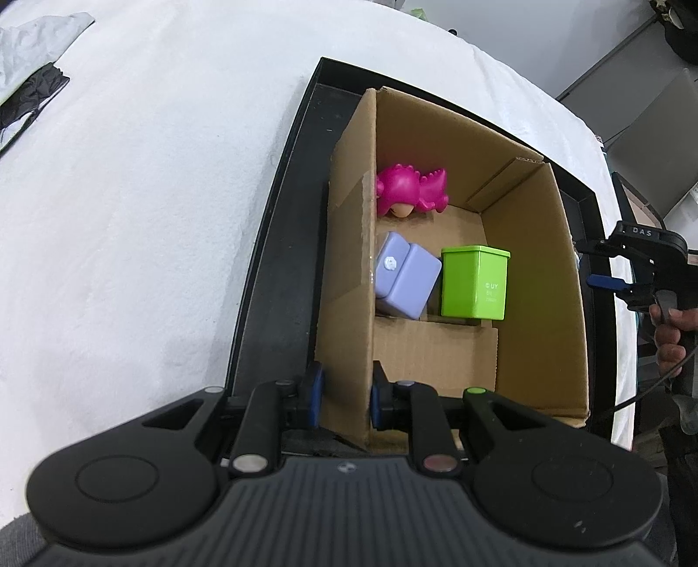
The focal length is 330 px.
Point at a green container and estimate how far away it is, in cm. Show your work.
Position in the image: (473, 288)
Edge pixels: (472, 318), (476, 245)
Span in the image = √((476 - 472)² + (318 - 245)²) = 73 px
Actual span ≈ 4.7 cm
Distance from the camera = focal length · actual span / span in the image = 330 · 4.7 / 73 = 21.2 cm
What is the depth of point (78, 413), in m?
0.15
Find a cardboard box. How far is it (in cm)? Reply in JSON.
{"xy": [502, 189], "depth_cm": 23.8}
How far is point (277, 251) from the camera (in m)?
0.23
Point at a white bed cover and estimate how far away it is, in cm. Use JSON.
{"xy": [134, 189], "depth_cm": 20.4}
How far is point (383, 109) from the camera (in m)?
0.17
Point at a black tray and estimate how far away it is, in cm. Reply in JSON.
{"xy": [277, 317], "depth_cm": 21.5}
